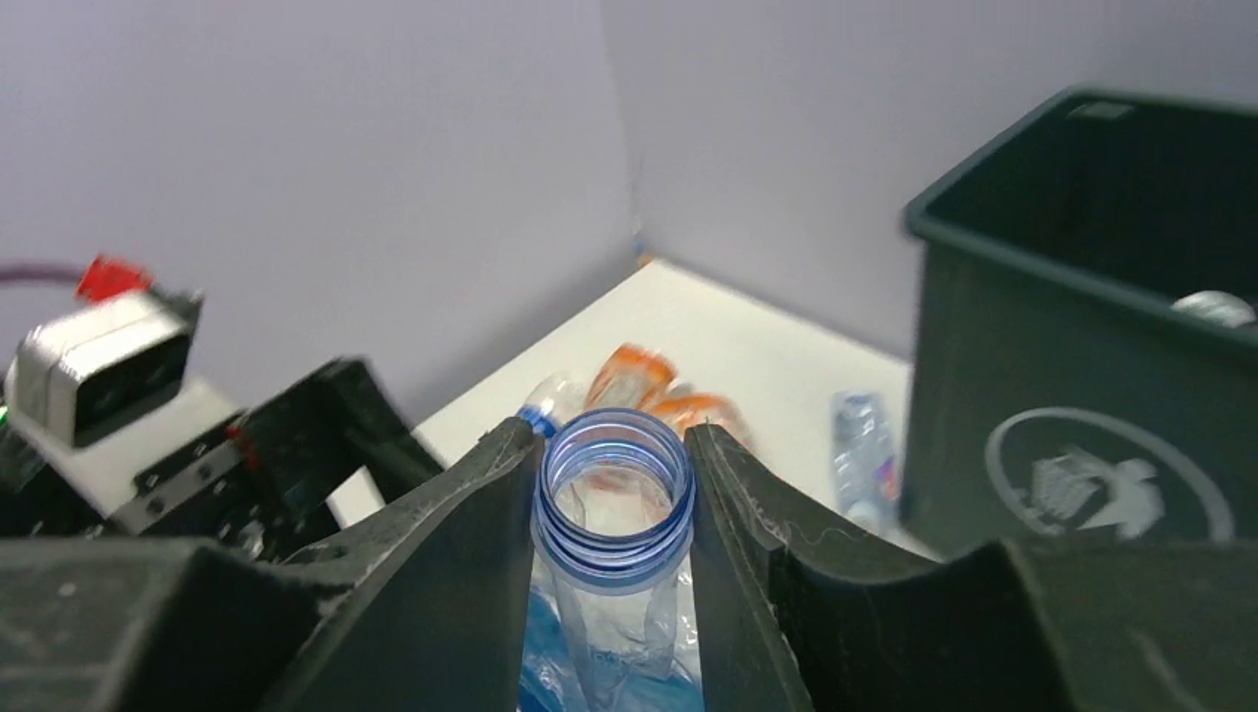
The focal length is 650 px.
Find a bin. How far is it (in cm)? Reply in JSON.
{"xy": [1085, 414], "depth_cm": 38.2}
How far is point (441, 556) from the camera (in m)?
0.072
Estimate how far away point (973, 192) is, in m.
0.433
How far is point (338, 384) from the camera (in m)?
0.284
